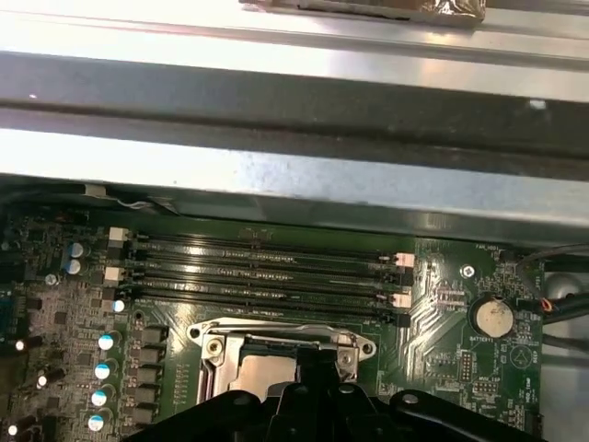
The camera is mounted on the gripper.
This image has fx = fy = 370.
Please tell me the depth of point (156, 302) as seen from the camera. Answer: ~19.9 cm
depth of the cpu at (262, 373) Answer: ~18.9 cm
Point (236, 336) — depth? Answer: ~19.2 cm
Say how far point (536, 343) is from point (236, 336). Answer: ~16.3 cm
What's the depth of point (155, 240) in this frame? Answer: ~19.9 cm
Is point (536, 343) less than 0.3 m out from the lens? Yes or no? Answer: yes
